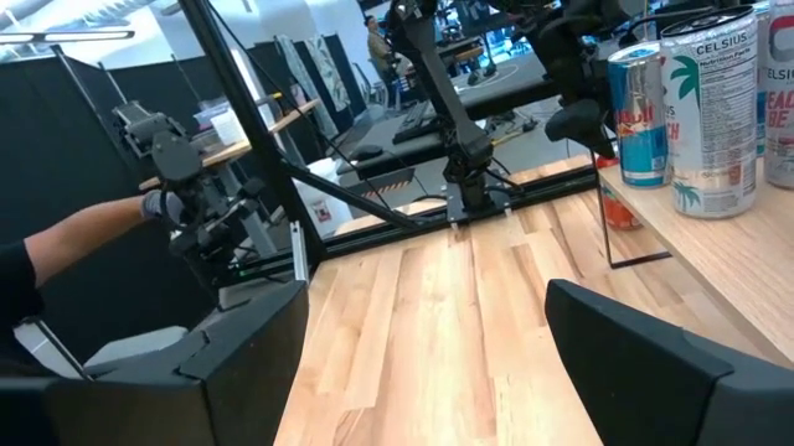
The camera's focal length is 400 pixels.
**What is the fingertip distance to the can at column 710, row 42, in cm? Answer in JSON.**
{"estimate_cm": 30.2}

